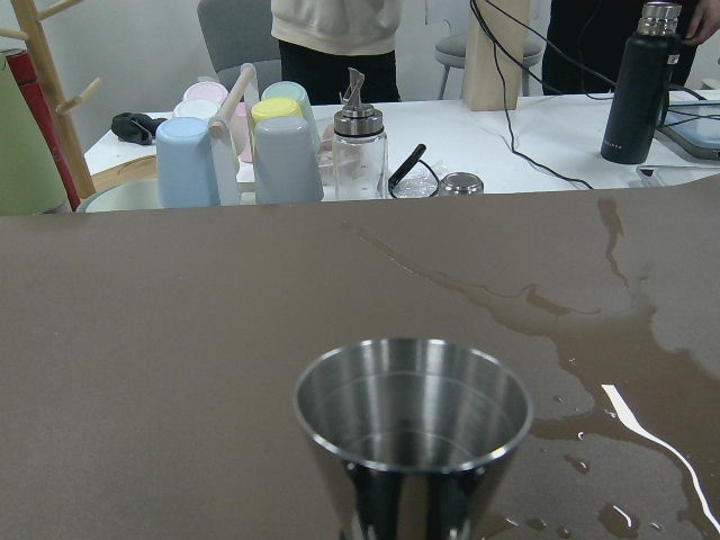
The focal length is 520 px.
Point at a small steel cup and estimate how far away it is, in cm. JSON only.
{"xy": [413, 422], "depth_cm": 21.5}
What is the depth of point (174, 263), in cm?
42.3
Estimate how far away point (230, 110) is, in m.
0.53
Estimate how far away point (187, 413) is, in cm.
29.4
